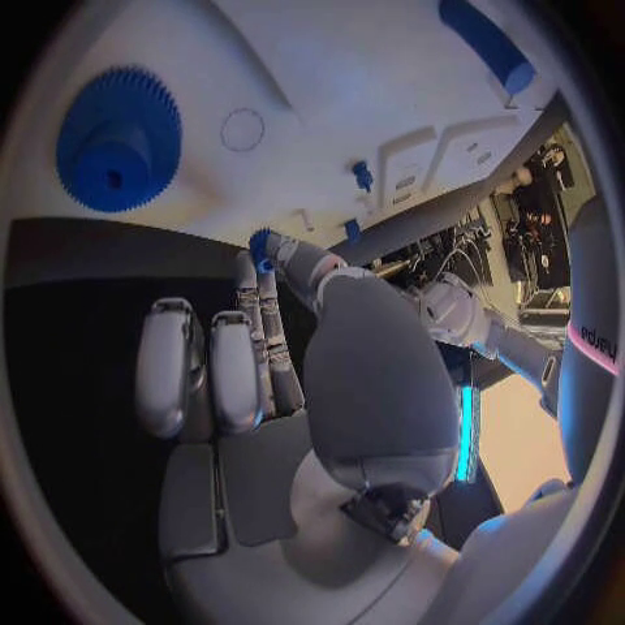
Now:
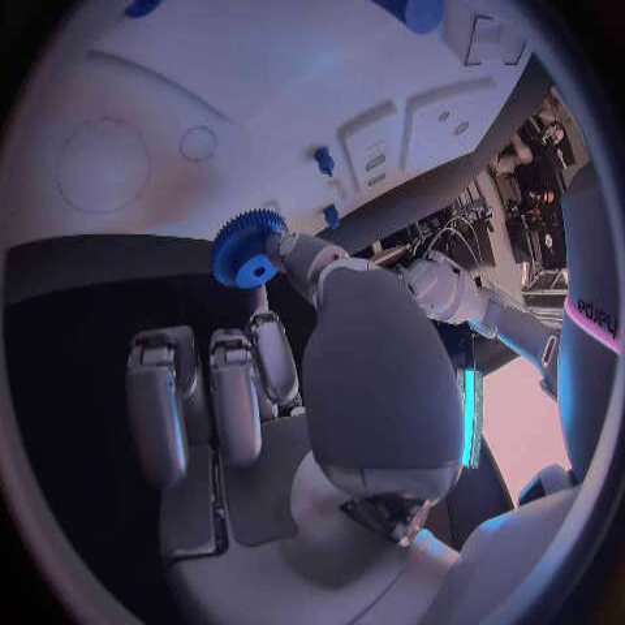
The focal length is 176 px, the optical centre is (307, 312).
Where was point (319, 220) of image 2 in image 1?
[339, 233]
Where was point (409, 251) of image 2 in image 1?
[409, 267]
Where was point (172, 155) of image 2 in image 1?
[210, 139]
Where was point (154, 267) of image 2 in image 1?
[163, 267]
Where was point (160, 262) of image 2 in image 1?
[171, 262]
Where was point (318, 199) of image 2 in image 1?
[342, 213]
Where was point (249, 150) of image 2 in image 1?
[293, 151]
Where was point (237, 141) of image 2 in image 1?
[284, 139]
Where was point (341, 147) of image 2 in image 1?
[379, 164]
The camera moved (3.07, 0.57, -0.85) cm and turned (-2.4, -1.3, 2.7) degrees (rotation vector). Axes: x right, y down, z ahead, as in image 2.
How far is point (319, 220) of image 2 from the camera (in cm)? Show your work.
Match in image 1: (339, 233)
Lens distortion: too large to triangulate
Depth by eye ≈ 26.9 cm
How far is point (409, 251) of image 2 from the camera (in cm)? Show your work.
Match in image 1: (409, 267)
Lens distortion: too large to triangulate
Depth by eye ≈ 133.7 cm
